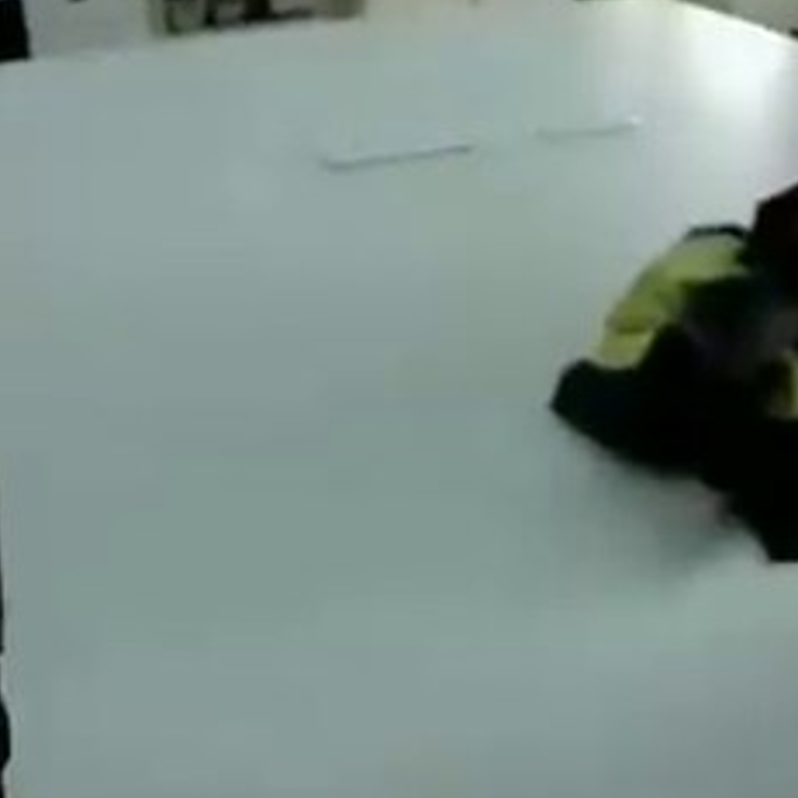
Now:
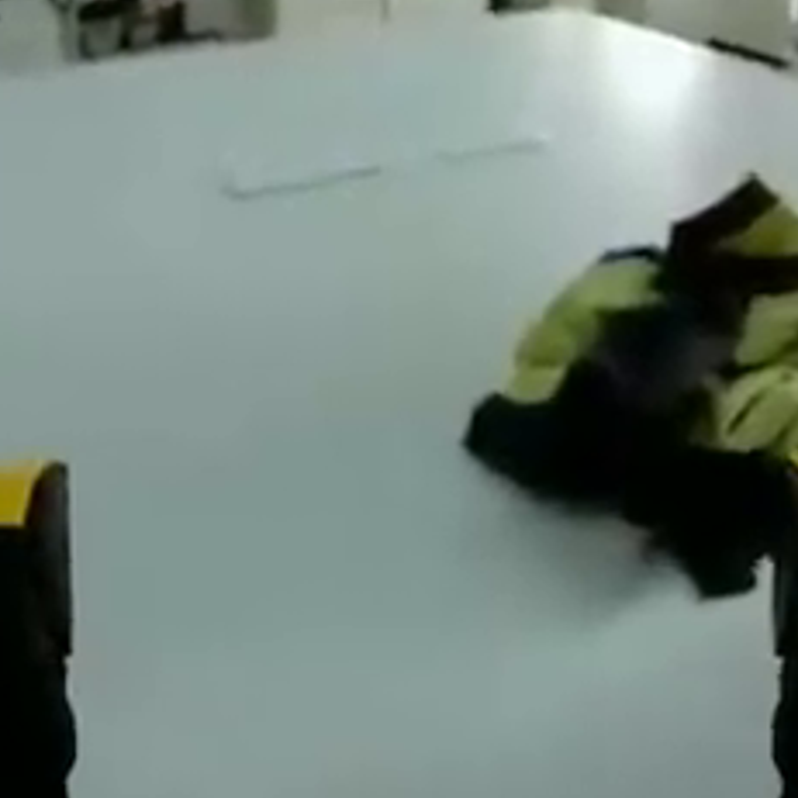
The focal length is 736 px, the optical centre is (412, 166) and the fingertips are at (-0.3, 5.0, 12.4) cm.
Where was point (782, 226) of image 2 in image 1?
out of view
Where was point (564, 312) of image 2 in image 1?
[652, 284]
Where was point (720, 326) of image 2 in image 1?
out of view
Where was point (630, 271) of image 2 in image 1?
[715, 247]
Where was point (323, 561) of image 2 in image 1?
[409, 518]
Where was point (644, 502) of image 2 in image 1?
[721, 471]
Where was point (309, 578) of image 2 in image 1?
[394, 534]
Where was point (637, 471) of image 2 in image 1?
[715, 441]
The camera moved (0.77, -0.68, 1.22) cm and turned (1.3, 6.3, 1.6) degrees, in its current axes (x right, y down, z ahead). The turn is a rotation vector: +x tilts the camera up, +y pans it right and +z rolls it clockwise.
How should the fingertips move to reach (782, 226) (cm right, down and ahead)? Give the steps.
In image 1: out of view, so can't triangulate
Estimated depth ≈ 30.4 cm
Right of the camera ≈ 16.8 cm
Down from the camera ≈ 2.7 cm
Offset = (right, down, depth) − fingertips = (16.8, 2.7, 30.4) − (-0.3, 5.0, 12.4) = (17.1, -2.3, 18.0) cm
Between the fingers? no
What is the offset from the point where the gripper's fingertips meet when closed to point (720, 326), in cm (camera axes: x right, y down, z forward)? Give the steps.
In image 1: out of view, so can't triangulate
Estimated depth ≈ 29.0 cm
Right of the camera ≈ 13.2 cm
Down from the camera ≈ 6.9 cm
Offset = (right, down, depth) − fingertips = (13.2, 6.9, 29.0) − (-0.3, 5.0, 12.4) = (13.5, 1.9, 16.6) cm
Between the fingers? no
